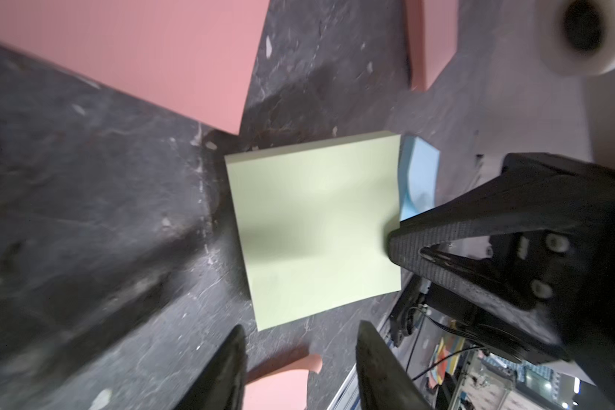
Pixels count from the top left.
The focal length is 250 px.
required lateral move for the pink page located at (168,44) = left
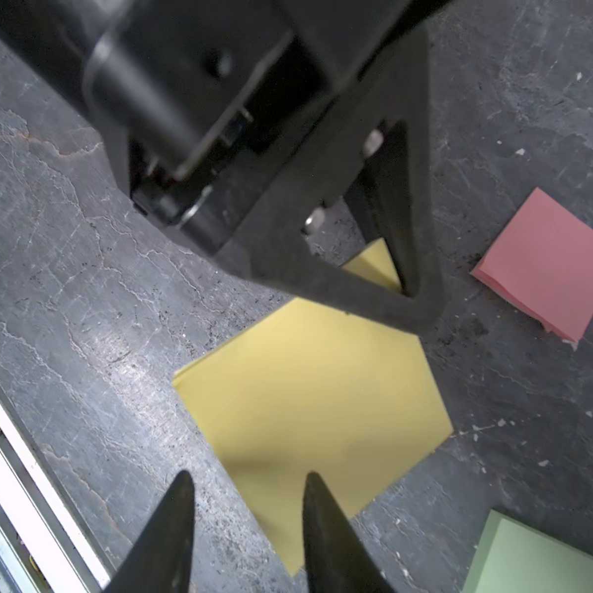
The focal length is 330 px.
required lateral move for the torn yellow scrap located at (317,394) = right
